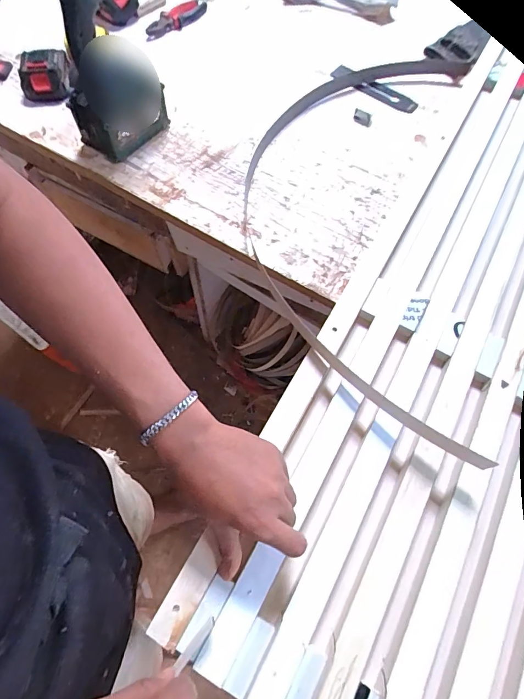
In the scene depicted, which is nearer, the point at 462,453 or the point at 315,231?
the point at 462,453

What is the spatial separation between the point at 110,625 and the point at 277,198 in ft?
1.947

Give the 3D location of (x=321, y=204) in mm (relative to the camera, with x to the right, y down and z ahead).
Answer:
(98, -239, 648)

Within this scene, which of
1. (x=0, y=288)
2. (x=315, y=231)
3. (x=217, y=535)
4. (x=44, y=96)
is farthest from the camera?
(x=44, y=96)

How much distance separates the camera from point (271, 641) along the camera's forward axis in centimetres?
35.8

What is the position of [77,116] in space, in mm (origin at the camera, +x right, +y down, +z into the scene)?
(-297, -376, 635)

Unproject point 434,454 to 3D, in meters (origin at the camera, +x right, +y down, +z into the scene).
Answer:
(0.186, 0.113, 0.425)

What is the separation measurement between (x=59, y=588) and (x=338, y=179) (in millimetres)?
654

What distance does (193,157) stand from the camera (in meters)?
0.685

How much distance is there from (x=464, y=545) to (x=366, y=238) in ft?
1.402

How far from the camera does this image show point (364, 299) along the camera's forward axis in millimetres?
512

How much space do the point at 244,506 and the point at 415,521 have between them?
0.676 ft

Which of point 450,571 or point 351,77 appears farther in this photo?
point 351,77

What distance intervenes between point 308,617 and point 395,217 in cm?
54.2

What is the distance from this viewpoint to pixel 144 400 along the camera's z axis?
32.1cm

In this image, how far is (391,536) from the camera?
16.03 inches

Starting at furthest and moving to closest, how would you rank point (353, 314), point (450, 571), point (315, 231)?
point (315, 231) > point (353, 314) > point (450, 571)

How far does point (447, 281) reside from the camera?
52.7 cm

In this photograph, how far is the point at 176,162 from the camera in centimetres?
68.1

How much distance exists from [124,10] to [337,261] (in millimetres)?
828

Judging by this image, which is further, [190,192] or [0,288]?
[190,192]

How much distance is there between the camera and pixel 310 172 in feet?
2.169

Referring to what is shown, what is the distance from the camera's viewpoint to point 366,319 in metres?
0.507
